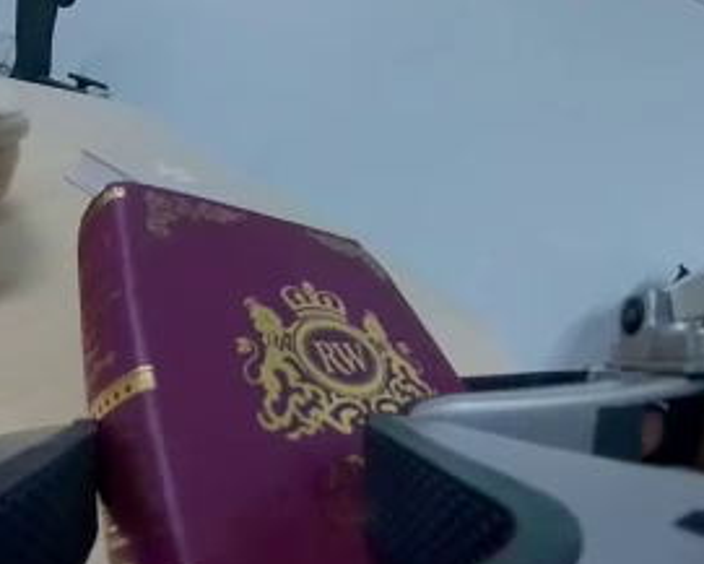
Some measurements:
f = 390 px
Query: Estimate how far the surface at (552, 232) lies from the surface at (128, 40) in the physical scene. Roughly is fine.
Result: Somewhere around 226 cm.
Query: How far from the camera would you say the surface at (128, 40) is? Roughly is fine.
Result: Around 166 cm.
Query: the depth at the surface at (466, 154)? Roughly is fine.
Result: Roughly 150 cm from the viewpoint.
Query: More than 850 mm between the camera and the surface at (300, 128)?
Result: yes
